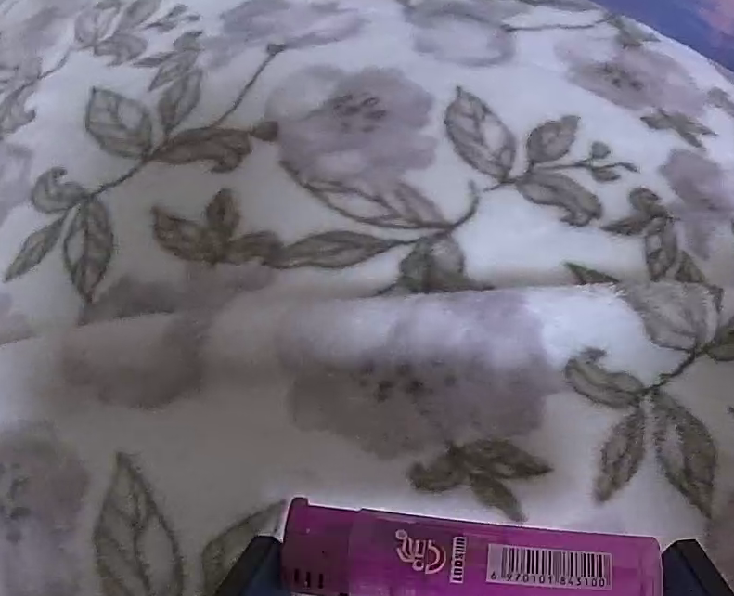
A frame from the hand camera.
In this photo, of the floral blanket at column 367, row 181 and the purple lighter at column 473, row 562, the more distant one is the floral blanket.
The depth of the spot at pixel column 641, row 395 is 15.4 cm.
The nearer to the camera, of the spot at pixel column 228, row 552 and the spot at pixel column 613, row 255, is the spot at pixel column 228, row 552.
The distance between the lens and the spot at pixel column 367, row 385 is 15.6 cm.
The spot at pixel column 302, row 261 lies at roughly 17.6 cm from the camera.
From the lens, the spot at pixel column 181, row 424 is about 14.9 cm away.
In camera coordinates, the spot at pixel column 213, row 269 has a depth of 17.5 cm.
